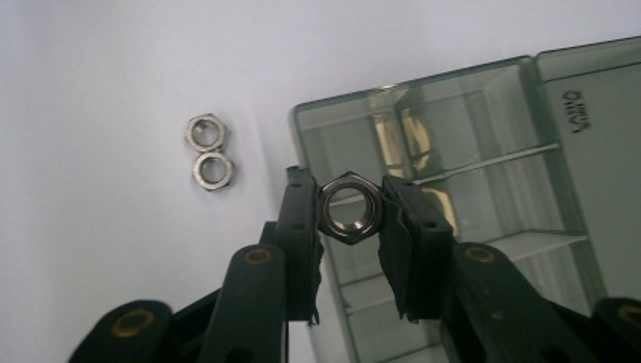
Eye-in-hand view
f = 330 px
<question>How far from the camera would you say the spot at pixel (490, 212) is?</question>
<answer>About 200 millimetres</answer>
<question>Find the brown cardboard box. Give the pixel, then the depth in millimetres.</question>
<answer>Not in frame</answer>
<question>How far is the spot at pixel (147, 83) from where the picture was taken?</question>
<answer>About 186 millimetres</answer>
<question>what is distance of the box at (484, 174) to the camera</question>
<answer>About 201 millimetres</answer>
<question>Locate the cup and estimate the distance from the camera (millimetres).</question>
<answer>Cup not visible</answer>
